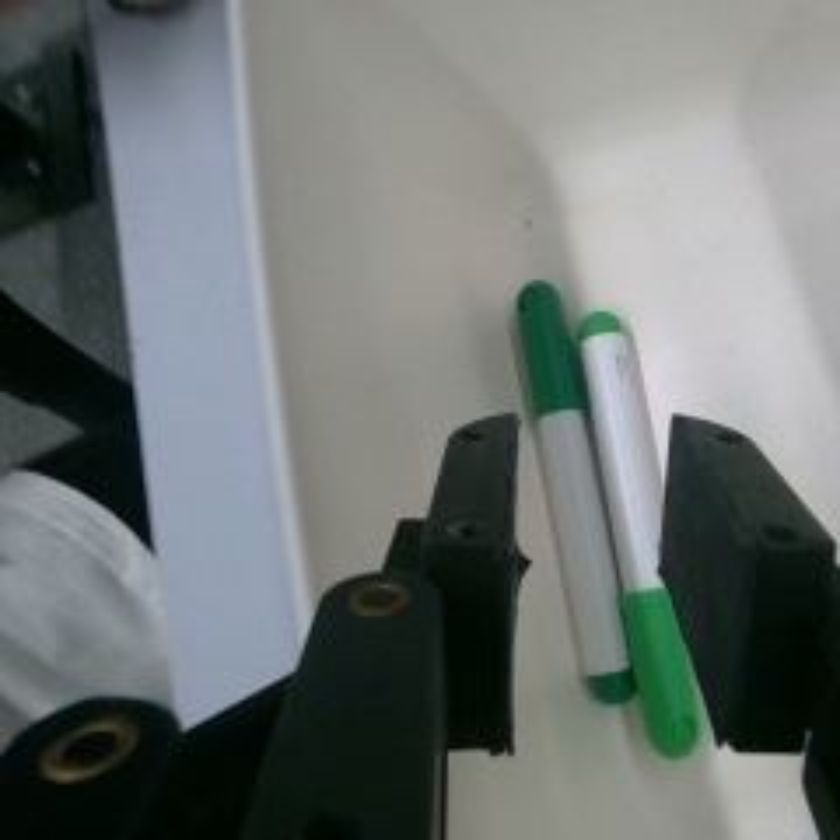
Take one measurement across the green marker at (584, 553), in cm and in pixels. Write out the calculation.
Actual span ≈ 13.3 cm
Edge pixels: (536, 281), (610, 701)
Span in the image = √((610 - 536)² + (701 - 281)²) = 426 px
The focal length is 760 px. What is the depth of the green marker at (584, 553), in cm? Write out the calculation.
Depth = focal length · actual span / span in the image = 760 · 13.3 / 426 = 23.7 cm
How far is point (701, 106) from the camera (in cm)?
25.4
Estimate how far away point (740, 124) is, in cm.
25.5
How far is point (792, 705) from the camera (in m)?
0.075
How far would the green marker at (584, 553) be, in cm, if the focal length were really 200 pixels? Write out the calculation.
Depth = focal length · actual span / span in the image = 200 · 13.3 / 426 = 6.2 cm
